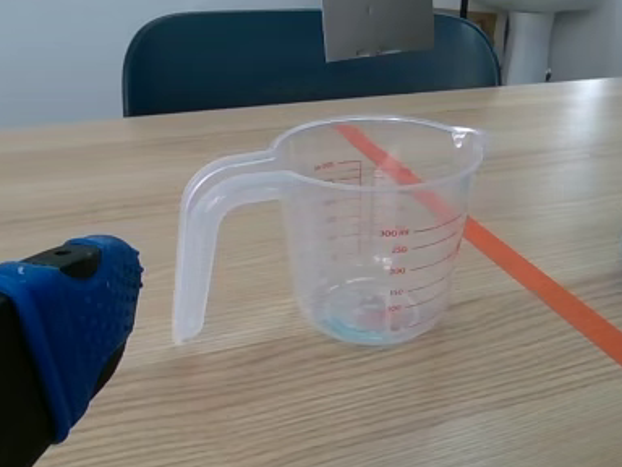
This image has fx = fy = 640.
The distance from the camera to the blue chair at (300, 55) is 72.2 centimetres.
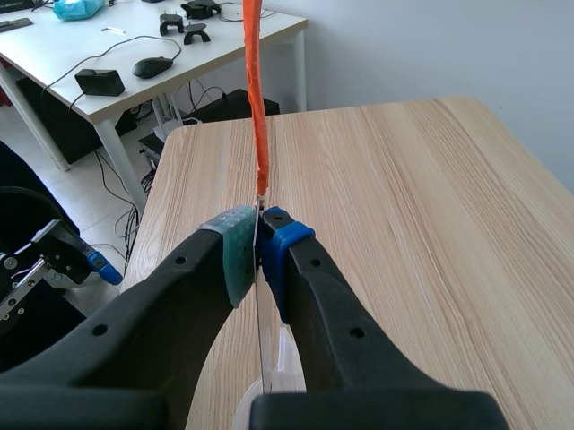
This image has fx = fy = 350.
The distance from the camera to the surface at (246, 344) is 36.3 centimetres.
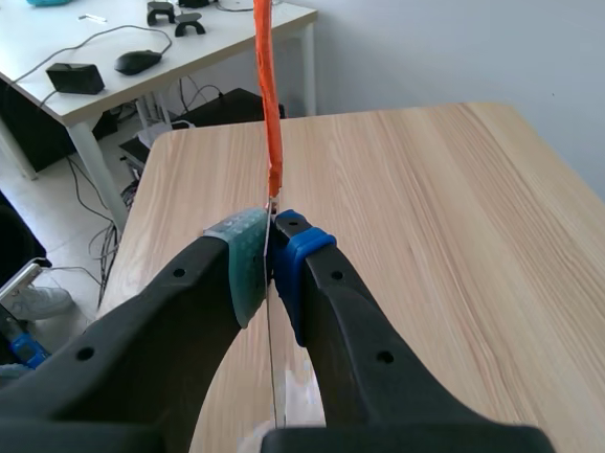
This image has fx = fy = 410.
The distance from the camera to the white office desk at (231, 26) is 98.2 centimetres.
